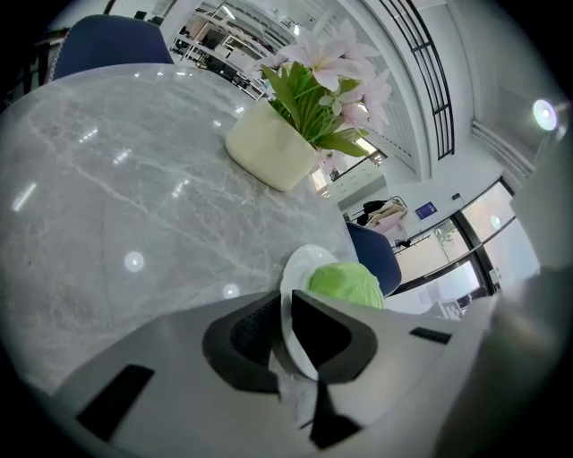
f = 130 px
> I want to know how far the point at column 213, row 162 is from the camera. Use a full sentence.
The photo places the point at column 213, row 162 at a depth of 133mm.
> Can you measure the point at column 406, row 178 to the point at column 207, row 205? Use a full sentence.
The actual distance between the point at column 406, row 178 and the point at column 207, row 205 is close to 4314mm.
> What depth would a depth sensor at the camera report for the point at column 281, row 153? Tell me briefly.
The depth of the point at column 281, row 153 is 148mm.
